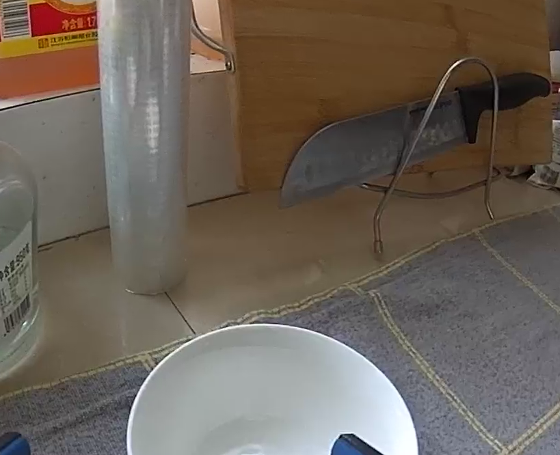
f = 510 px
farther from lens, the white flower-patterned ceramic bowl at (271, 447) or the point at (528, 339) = The point at (528, 339)
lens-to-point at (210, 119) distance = 371 millimetres
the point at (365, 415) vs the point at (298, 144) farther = The point at (298, 144)
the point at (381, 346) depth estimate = 294 millimetres
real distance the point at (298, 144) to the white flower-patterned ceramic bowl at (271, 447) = 187 millimetres
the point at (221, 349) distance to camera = 214 millimetres
